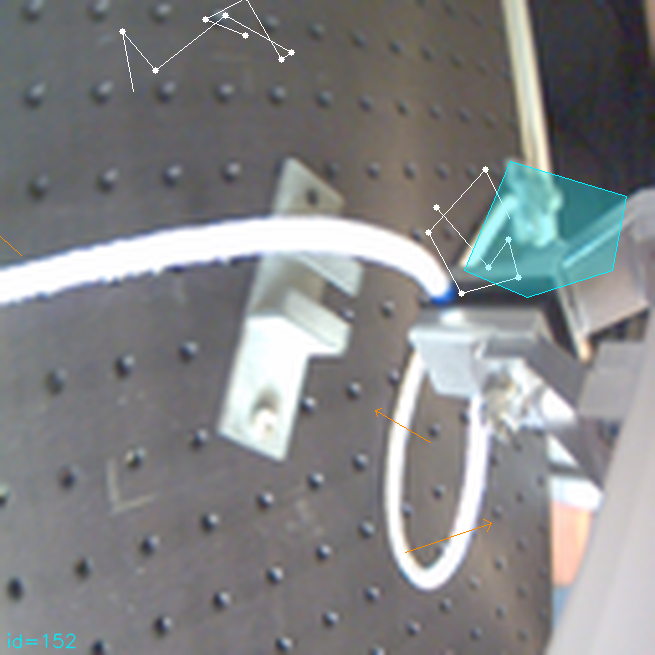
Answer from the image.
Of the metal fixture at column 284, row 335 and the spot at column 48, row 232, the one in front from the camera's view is the spot at column 48, row 232.
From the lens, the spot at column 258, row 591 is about 21 cm away.
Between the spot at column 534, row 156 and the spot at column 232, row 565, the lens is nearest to the spot at column 232, row 565.
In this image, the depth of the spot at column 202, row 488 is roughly 20 cm.
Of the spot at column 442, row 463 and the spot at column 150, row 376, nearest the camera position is the spot at column 150, row 376.
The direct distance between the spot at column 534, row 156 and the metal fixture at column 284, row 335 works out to 23 cm.
